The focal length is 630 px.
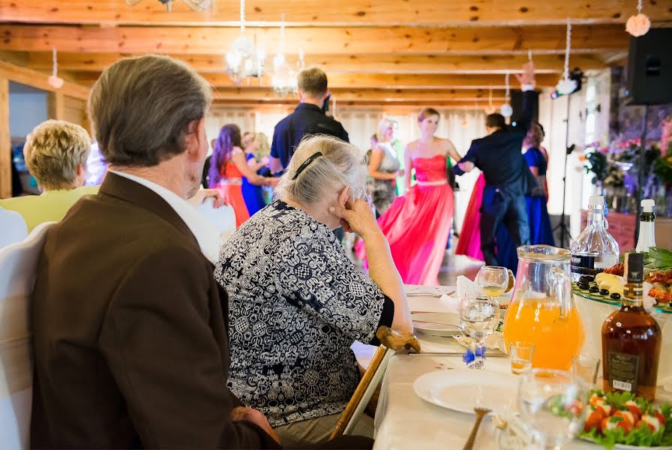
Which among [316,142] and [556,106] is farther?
[556,106]

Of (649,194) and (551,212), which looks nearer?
(649,194)

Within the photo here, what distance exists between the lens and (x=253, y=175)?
5469 mm

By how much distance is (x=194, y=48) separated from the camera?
7.23m

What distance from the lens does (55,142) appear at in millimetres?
2520

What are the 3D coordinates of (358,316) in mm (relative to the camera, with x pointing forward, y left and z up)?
(1382, -49, -201)

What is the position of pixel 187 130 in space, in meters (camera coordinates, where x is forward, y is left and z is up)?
(0.97, 0.23, 0.15)

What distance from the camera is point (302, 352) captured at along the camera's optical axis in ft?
4.80

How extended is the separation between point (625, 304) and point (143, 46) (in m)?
7.30

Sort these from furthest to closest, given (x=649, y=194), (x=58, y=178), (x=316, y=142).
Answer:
(x=649, y=194)
(x=58, y=178)
(x=316, y=142)

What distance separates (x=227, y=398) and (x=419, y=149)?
4959 mm

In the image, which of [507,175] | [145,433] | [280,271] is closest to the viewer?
[145,433]

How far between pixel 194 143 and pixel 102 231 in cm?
21

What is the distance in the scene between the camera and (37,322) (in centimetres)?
91

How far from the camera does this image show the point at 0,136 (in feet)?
27.6

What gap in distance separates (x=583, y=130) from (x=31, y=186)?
877 centimetres

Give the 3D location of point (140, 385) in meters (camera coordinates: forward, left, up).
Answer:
(0.79, 0.25, -0.20)

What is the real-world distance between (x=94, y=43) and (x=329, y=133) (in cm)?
447

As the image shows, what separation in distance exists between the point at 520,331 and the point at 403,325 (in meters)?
0.35

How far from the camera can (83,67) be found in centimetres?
912

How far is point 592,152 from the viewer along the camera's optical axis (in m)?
6.85

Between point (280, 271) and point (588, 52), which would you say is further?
point (588, 52)

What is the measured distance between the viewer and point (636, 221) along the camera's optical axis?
5.15 metres
